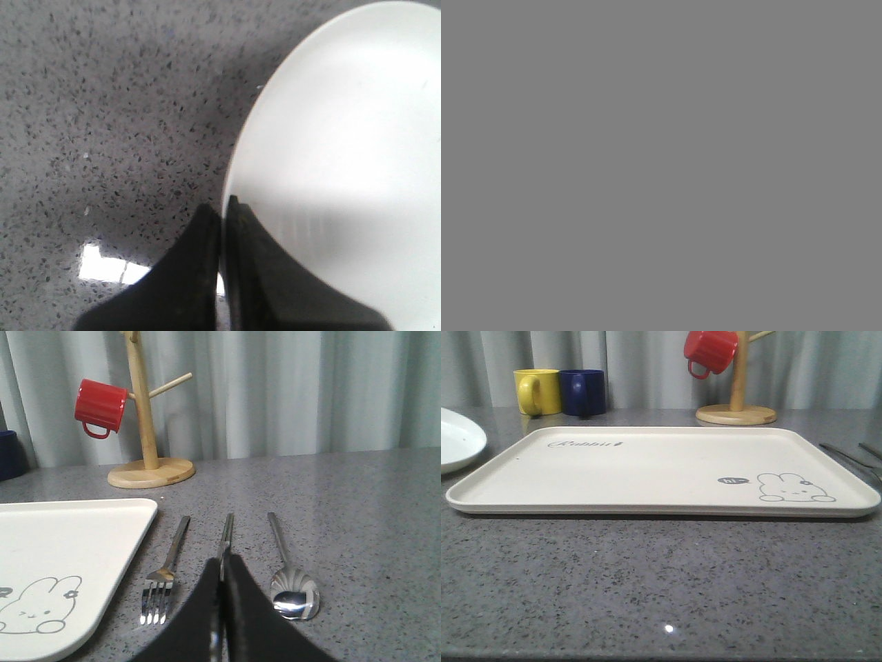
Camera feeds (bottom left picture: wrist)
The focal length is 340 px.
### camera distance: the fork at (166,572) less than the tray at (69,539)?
yes

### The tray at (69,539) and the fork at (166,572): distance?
15.7 cm

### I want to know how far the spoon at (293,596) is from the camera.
25.8 cm

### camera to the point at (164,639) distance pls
6.9 cm

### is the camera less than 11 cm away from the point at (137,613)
no

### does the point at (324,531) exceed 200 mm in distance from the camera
yes

